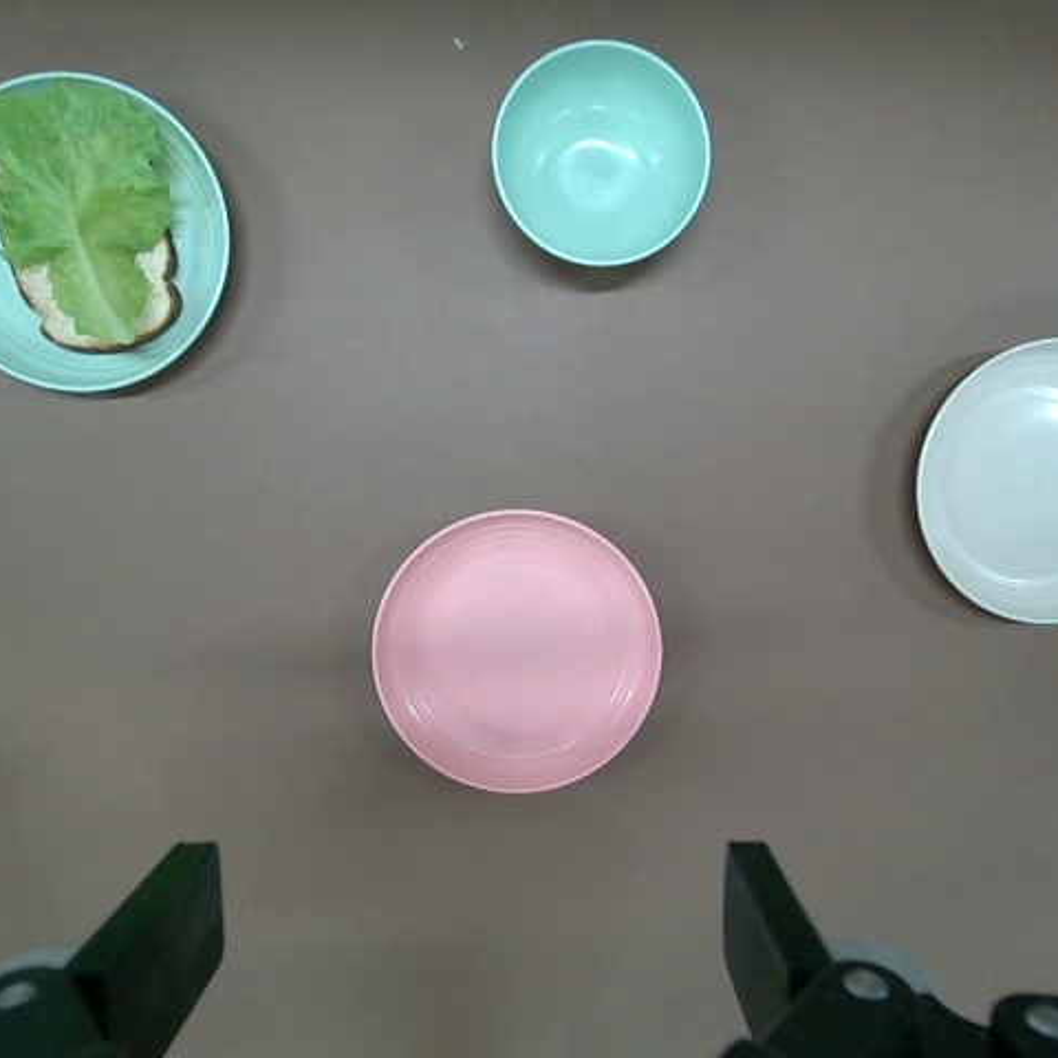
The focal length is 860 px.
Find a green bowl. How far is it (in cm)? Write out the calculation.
Pixel: (602, 153)
Opposite edges: (522, 74), (680, 231)
Apparent span = √((680 − 522)² + (231 − 74)²) = 223 px
Physical span ≈ 13.8 cm
Depth = focal length × physical span ÷ apparent span = 860 × 13.8 ÷ 223 = 53.2 cm
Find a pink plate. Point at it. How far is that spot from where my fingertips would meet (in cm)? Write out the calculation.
Where the fingertips would meet: at (475, 861), depth ≈ 16.4 cm
Pink plate: at (514, 651), depth ≈ 60.4 cm
Ahead = object depth − fingertip depth = 60.4 − 16.4 = 44.0 cm
Right of the fingertips ≈ 0.0 cm
Down from the fingertips ≈ 1.7 cm
Total distance = √(ahead² + right² + down²) = √(44.0² + 0.0² + 1.7²) = 44.0 cm
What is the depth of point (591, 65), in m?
0.53
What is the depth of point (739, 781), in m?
0.62
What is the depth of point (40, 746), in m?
0.61
